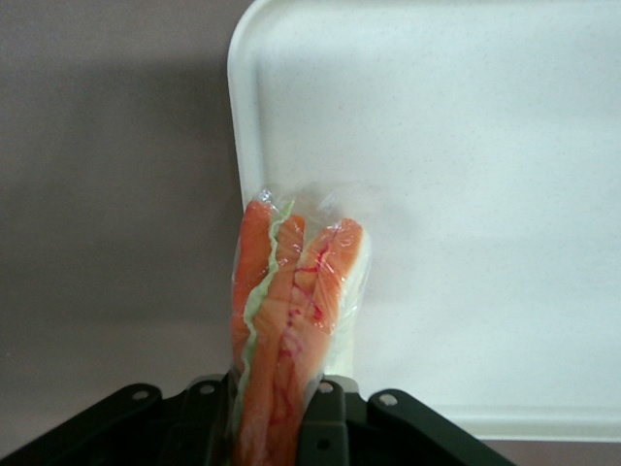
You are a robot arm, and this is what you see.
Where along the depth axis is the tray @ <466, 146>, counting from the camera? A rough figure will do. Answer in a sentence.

That's 18 cm.

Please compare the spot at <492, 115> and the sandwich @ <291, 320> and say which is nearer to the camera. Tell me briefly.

The sandwich @ <291, 320>.

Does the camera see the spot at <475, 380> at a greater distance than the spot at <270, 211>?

yes

